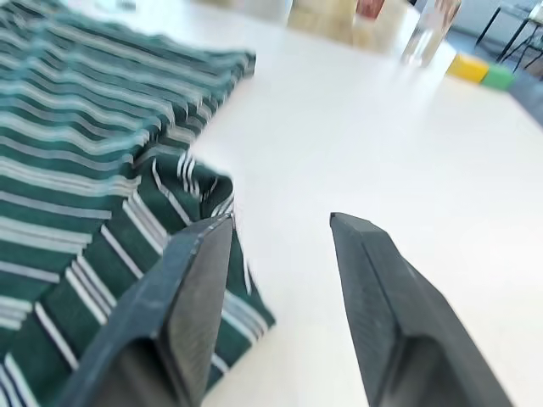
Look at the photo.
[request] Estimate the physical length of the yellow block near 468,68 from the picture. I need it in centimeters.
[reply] Looks like 6.6 cm.
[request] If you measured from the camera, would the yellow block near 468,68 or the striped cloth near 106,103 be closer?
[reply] The striped cloth, I think.
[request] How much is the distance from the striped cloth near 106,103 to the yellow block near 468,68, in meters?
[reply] That's roughly 0.599 m.
